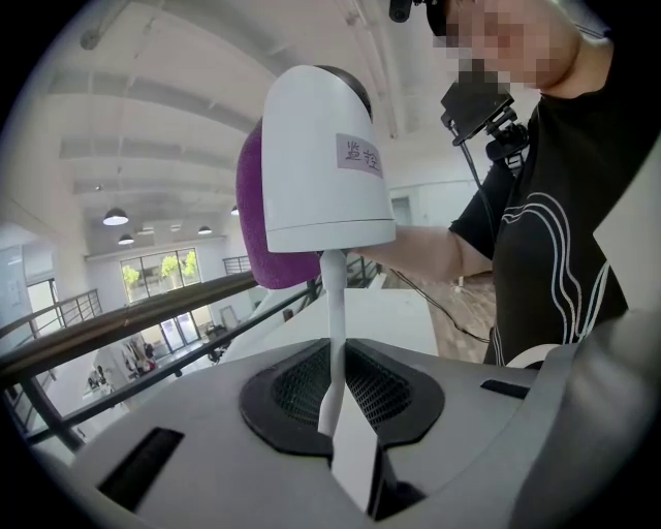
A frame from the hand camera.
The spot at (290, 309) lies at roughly 9.4 feet from the camera.
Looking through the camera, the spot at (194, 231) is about 18.0 feet away.
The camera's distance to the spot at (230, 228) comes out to 22.6 feet.
